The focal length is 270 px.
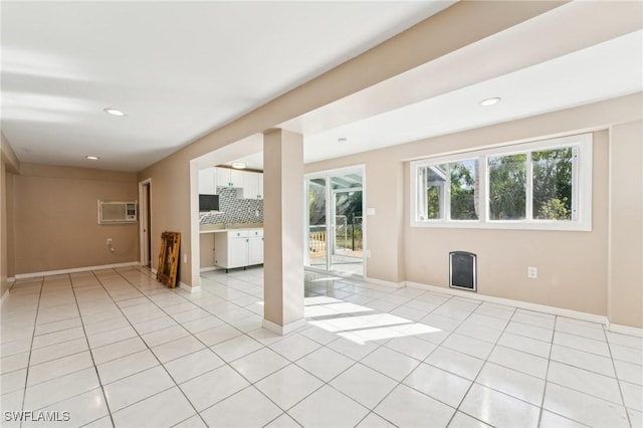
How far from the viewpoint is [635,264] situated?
2602mm

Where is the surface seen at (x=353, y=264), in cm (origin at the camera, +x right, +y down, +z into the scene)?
(66, 106, 560)

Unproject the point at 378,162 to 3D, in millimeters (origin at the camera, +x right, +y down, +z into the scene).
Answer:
(970, -885, 4598)

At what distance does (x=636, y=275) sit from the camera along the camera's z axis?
2.60 metres

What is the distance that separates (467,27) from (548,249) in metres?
3.01

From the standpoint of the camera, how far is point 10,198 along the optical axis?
505 centimetres

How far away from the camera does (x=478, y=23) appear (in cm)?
130

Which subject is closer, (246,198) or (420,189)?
(420,189)

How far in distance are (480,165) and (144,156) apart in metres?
5.51

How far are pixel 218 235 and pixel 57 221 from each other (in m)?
3.26

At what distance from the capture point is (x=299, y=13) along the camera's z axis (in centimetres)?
145

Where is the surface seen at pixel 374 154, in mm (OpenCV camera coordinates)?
(910, -1031, 4641)

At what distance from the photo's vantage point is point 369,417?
63.5 inches

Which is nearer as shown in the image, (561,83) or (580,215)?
(561,83)

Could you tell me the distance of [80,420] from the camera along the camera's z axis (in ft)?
5.28

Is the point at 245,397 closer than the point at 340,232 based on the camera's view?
Yes

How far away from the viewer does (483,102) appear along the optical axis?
8.68 feet

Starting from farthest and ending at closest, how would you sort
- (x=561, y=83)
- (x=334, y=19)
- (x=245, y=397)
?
(x=561, y=83) → (x=245, y=397) → (x=334, y=19)

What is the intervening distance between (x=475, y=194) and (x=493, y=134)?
832 millimetres

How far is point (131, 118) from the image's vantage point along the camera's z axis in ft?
9.73

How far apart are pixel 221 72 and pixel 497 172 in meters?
3.55

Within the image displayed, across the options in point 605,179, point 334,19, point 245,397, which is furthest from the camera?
point 605,179

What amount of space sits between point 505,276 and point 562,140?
175cm
